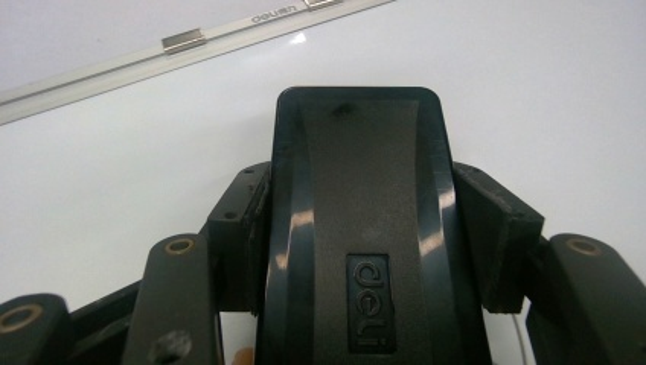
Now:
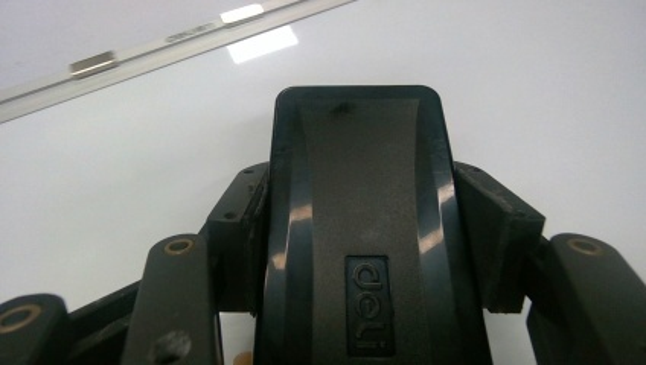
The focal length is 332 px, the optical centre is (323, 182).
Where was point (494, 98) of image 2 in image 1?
[571, 85]
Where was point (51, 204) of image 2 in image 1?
[153, 171]
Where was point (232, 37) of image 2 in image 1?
[314, 20]
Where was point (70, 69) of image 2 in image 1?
[160, 44]
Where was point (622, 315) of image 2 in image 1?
on the gripper
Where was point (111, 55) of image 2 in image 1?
[199, 32]
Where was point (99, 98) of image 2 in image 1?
[190, 72]
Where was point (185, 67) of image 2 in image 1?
[270, 47]
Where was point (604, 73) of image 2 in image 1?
out of view
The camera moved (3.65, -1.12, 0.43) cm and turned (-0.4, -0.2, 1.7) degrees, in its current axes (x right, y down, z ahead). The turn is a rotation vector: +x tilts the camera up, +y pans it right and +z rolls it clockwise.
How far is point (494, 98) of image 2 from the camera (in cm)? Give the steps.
Same point in image 1: (571, 85)
Lens distortion: small
Corrected for the turn = (571, 85) rotated by (0.4, 0.2, -1.7) degrees = (570, 75)
Shift in x = 570 - 494 = 76 px
Pixels from centre = 570 - 323 = 247 px
Depth = (focal length * move right - pixels from centre * move ahead) / shift = (332 * 3.65 - 247 * 0.43) / 76 = (1211.8 - 106.21) / 76 = 1105.59 / 76 = 14.5 cm
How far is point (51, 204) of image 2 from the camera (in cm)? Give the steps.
Same point in image 1: (153, 171)
Lens distortion: small
Corrected for the turn = (153, 171) rotated by (0.4, 0.2, -1.7) degrees = (154, 174)
Shift in x = 154 - 51 = 103 px
Pixels from centre = 154 - 323 = -169 px
Depth = (focal length * move right - pixels from centre * move ahead) / shift = (332 * 3.65 - (-169) * 0.43) / 103 = (1211.8 - (-72.67)) / 103 = 1284.47 / 103 = 12.5 cm
